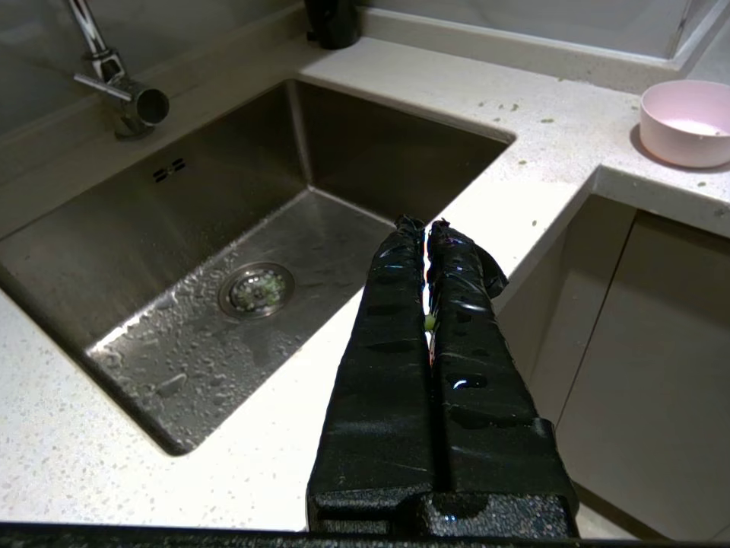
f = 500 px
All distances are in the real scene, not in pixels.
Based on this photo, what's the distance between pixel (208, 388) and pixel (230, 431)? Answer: Approximately 0.311 m.
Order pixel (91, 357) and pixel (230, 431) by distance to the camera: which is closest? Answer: Pixel (230, 431) sits closer.
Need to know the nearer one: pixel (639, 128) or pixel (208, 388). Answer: The closer one is pixel (639, 128).
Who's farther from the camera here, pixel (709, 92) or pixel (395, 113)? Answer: Pixel (395, 113) is the more distant one.
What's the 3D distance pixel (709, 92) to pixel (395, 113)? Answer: 0.378 m or so.
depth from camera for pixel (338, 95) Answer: Depth: 0.760 m.
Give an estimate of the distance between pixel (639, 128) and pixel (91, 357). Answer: I'd say 0.750 m.
